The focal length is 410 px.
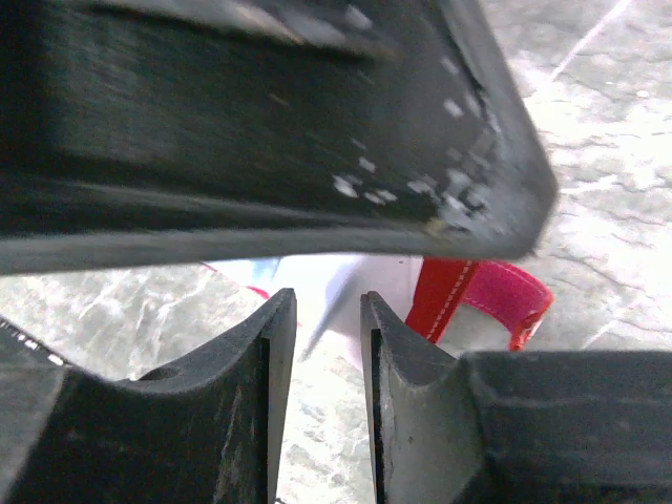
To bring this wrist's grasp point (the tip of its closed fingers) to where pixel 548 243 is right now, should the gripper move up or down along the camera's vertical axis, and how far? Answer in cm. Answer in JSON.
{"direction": "up", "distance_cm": 1.9}

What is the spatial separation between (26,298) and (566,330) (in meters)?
0.292

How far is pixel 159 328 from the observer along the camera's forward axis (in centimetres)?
21.7

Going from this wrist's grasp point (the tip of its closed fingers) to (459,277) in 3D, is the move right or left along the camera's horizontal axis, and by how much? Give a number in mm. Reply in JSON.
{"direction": "right", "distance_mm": 44}

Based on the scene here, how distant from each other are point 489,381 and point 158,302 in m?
0.212

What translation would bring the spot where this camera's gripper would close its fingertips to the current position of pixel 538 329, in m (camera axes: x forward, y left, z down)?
(0.005, -0.076, 0.013)

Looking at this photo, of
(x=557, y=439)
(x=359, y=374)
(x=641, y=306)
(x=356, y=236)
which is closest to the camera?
(x=557, y=439)

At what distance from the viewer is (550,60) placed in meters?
0.141

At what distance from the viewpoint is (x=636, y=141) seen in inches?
5.36

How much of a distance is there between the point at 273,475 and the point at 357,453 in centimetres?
9.1

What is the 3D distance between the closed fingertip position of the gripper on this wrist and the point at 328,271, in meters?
0.014

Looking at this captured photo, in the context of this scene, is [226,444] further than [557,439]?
Yes

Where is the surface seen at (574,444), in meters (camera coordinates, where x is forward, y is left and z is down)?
(0.030, -0.017, 0.014)

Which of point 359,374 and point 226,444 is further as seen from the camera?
point 359,374

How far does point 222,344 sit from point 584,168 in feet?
0.430

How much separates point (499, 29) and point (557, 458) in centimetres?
15.3

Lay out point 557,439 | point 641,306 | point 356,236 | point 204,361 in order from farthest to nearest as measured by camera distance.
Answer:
point 641,306
point 204,361
point 356,236
point 557,439

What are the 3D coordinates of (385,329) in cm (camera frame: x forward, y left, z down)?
(10.3, -1.0, 2.0)

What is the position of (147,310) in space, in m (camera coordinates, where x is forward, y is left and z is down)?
(0.218, 0.104, 0.032)

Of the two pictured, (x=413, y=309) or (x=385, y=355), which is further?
(x=413, y=309)

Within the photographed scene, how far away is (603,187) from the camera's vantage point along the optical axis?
141 mm

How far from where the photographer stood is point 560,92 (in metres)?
0.142

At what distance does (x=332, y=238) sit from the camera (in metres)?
0.053

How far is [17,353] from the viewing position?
0.843 feet

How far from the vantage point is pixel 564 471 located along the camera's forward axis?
0.029m

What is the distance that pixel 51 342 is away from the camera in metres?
0.247

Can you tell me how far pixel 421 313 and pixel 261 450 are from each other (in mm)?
77
